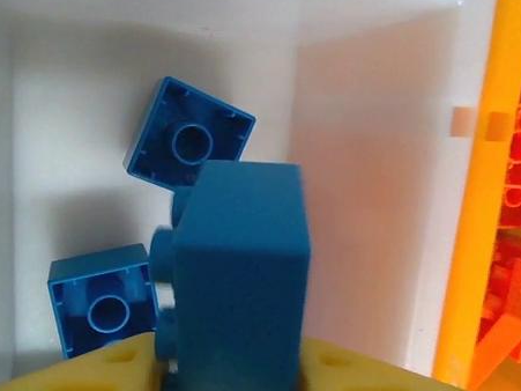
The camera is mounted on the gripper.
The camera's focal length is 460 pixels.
**Question:** fingertips to the orange bin at <470, 200>, full move in tool frame pls
**Answer:** right 2.3 in, up 0.9 in, forward 1.1 in

**Question:** Shift the hand to face the blue brick at <242, 280>: how much over and up or down?
**Answer:** right 0.1 in, up 1.3 in

**Question:** Tell me the end-effector-frame translation to the white bin at <372, 83>.
**Answer:** right 1.6 in, up 1.7 in, forward 2.3 in

**Question:** Estimate depth: the blue brick at <242, 280>.
**Answer:** 2.6 in

